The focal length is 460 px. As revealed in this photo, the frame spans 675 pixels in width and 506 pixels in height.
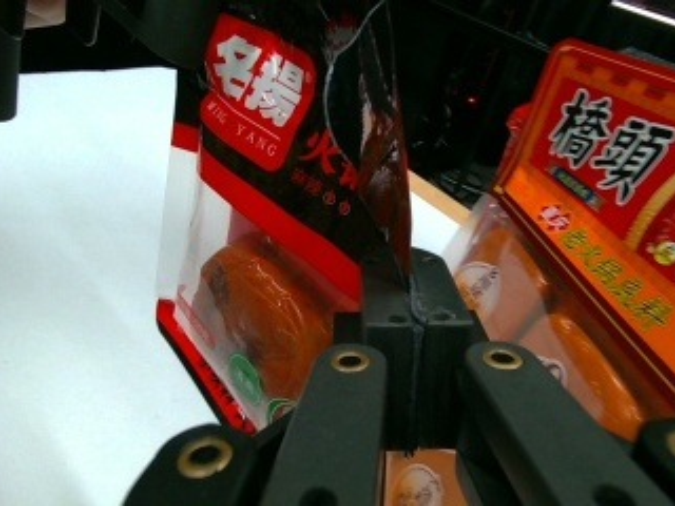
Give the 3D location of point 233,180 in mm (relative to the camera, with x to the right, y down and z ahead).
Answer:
(-33, -23, 149)

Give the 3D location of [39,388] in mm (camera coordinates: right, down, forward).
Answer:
(-170, 78, 270)

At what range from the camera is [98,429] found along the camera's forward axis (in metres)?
0.259

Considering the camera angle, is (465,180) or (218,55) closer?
(218,55)

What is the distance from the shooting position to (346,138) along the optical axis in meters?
0.103

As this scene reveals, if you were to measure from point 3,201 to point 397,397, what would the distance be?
417 millimetres

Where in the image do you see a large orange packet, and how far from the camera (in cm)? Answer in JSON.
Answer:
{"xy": [652, 199], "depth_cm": 16.7}

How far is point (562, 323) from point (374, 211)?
118 mm

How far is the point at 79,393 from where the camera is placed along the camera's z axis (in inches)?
10.71

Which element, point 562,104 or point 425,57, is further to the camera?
point 425,57

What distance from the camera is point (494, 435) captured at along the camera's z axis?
60mm

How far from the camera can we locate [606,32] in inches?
64.65

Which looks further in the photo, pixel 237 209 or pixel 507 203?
pixel 507 203

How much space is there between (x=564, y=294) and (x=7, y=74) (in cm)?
24.9

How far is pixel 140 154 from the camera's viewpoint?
47.7 centimetres

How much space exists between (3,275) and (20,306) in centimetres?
3.4

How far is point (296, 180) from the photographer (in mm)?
123

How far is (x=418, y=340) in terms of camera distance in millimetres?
79
